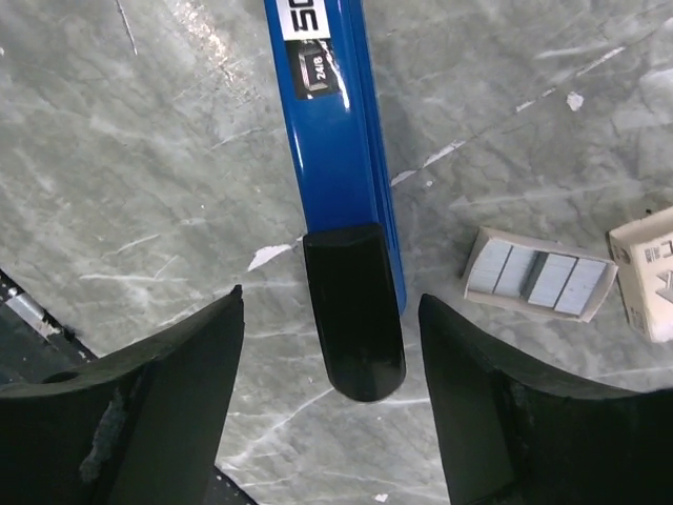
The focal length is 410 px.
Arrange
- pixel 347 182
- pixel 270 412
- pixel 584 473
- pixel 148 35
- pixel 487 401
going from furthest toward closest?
1. pixel 270 412
2. pixel 148 35
3. pixel 347 182
4. pixel 487 401
5. pixel 584 473

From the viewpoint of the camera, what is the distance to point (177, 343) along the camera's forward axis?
0.313 feet

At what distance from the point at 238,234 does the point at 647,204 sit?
175mm

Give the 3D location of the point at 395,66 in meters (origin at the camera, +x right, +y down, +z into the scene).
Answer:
(0.019, -0.068, 0.153)

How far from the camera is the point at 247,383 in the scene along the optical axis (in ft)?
0.73

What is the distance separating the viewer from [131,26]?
5.93 inches

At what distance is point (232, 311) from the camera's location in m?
0.13

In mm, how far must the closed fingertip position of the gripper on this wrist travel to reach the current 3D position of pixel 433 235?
60

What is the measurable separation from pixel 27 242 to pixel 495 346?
0.682ft

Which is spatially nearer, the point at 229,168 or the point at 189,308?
the point at 229,168

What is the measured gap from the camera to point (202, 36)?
15.1 cm

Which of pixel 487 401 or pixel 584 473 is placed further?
pixel 487 401

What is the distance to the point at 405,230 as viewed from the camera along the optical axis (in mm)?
181

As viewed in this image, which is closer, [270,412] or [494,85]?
[494,85]

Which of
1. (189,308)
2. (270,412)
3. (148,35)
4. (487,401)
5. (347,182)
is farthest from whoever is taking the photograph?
(270,412)

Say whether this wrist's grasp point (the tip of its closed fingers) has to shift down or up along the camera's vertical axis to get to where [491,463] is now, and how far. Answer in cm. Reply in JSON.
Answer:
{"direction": "down", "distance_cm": 2.0}

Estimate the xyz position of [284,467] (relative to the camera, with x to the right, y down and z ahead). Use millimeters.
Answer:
(-36, 132, 251)

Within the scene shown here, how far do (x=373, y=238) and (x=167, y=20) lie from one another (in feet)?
0.36

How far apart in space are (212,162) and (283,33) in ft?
0.24

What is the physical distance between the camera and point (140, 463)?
75mm

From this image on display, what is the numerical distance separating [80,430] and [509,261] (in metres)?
0.16

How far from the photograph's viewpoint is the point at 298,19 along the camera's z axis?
4.49 inches

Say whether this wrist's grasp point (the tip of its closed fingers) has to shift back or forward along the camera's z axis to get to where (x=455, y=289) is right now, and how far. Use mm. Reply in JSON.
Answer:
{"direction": "forward", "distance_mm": 43}

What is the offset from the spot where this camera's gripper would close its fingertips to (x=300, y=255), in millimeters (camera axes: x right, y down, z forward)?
(-14, -16, 39)

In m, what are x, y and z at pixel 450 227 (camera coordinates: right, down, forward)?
(0.046, -0.010, 0.179)

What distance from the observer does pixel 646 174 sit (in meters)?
0.17
